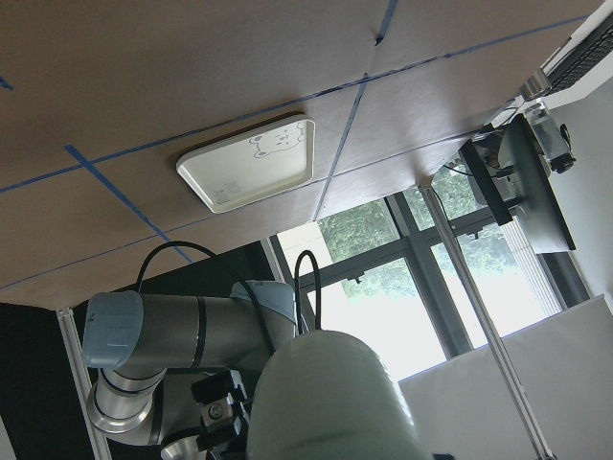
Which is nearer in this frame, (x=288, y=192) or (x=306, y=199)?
(x=288, y=192)

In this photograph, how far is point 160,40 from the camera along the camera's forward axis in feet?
1.362

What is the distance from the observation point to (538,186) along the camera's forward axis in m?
0.981

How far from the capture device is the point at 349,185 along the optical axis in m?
1.163

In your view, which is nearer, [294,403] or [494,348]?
[294,403]

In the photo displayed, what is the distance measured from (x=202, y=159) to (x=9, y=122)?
27.7cm

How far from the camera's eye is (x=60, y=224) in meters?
0.721

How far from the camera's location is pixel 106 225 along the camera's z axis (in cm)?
80.0

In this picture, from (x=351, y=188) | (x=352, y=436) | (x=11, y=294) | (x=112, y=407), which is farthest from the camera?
(x=351, y=188)

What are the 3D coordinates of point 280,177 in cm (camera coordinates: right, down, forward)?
(-5.4, -11.1, 90.0)

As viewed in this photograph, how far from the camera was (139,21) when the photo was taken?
0.384 m

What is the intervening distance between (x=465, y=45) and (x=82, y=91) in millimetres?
518

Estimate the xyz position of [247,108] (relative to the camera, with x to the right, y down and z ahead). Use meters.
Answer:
(-0.079, -0.165, 0.593)

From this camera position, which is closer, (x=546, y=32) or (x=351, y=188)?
(x=546, y=32)

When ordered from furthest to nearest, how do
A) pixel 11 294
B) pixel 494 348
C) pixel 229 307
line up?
pixel 494 348
pixel 11 294
pixel 229 307

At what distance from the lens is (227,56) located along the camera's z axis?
18.61 inches

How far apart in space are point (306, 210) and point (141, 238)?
18.29 inches

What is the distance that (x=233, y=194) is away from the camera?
88.2 centimetres

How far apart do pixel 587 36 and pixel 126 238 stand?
1.156 meters

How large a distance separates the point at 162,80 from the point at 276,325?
292 mm

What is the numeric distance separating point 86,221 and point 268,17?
49.7 cm

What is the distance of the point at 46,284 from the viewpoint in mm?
1001

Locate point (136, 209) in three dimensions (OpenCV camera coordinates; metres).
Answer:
(-0.297, -0.040, 0.777)
